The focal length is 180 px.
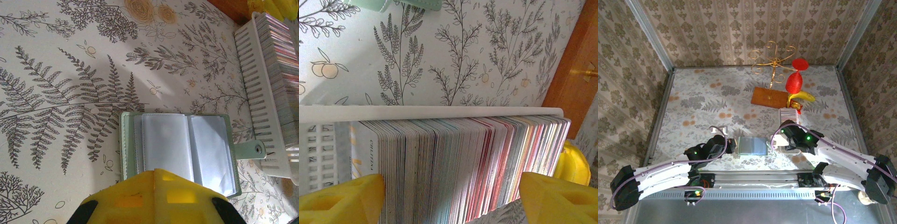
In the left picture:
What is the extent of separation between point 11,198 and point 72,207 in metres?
0.039

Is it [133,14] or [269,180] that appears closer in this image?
[133,14]

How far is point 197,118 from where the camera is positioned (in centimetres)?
21.0

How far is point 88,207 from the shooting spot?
2.35 inches

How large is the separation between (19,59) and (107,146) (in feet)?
0.314

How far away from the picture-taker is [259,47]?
27.6 centimetres

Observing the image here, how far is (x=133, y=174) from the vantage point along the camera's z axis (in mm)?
155

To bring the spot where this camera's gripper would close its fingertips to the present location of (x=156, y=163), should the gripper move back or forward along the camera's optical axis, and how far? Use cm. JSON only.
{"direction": "forward", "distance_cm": 6.9}

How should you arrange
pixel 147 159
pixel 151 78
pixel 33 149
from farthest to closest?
1. pixel 151 78
2. pixel 147 159
3. pixel 33 149

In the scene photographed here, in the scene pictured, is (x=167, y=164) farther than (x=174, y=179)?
Yes

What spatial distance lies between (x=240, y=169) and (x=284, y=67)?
165 millimetres

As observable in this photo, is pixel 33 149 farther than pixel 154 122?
No

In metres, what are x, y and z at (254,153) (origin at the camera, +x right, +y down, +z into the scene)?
(0.122, 0.049, 0.214)

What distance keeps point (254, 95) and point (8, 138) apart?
31.0 cm

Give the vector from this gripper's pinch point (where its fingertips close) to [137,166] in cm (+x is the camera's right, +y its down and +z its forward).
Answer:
(-1.4, 1.2, 6.3)

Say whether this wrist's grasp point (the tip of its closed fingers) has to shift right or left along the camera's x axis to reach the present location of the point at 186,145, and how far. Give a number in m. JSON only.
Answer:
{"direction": "right", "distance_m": 0.034}

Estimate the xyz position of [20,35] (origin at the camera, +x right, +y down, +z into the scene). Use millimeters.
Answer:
(-101, -60, 140)

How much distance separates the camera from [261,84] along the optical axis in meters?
0.273

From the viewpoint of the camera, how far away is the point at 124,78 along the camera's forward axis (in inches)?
7.13

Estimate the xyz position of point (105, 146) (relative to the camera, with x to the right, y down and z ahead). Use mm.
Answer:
(-39, 29, 156)

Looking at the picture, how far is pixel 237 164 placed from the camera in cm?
24.6

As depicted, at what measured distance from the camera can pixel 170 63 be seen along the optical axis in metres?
0.222

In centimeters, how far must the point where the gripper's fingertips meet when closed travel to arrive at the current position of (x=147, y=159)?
6.7

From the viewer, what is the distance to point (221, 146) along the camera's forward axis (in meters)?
0.222

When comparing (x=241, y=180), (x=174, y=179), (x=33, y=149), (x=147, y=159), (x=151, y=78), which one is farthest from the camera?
(x=241, y=180)

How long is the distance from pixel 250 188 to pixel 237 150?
0.063m

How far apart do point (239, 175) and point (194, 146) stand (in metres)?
0.099
